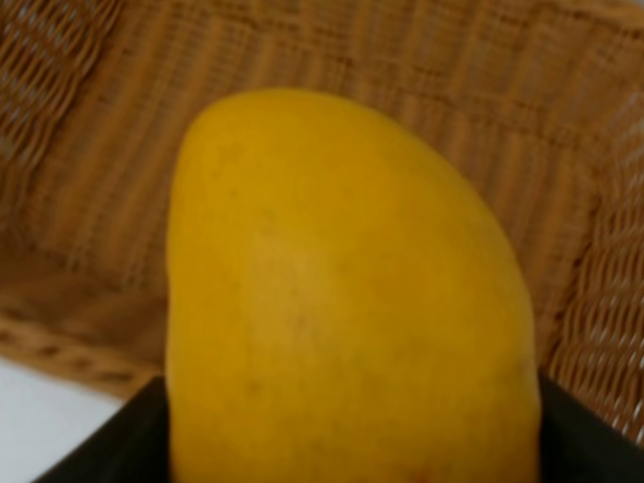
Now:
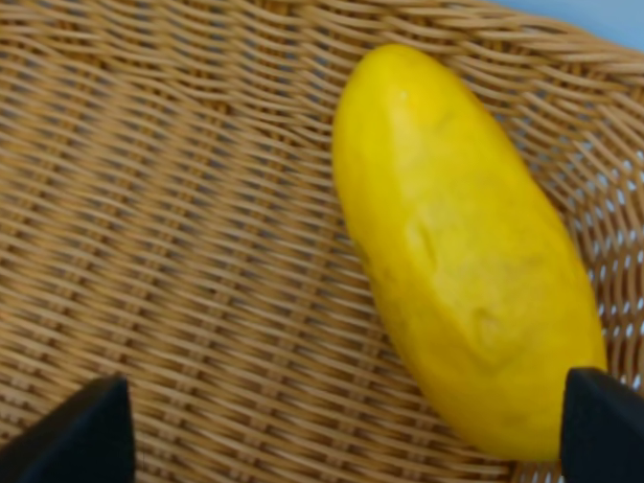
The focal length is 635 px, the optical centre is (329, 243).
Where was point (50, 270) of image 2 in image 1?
hidden
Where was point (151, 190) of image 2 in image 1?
hidden
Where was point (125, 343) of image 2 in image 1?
hidden
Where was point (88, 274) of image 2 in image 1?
hidden
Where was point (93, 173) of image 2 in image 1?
hidden
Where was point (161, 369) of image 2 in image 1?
hidden
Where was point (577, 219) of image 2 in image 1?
[624, 154]
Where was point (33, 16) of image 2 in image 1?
out of view
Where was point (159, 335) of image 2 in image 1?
hidden
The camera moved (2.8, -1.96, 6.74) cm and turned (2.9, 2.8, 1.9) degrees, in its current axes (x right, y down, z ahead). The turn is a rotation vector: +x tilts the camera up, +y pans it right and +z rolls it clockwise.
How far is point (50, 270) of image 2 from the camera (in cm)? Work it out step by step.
Same point in image 1: hidden, so can't triangulate
Estimated depth ≈ 20.9 cm
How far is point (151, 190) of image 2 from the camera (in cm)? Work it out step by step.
Same point in image 1: hidden, so can't triangulate
Estimated depth ≈ 21.9 cm
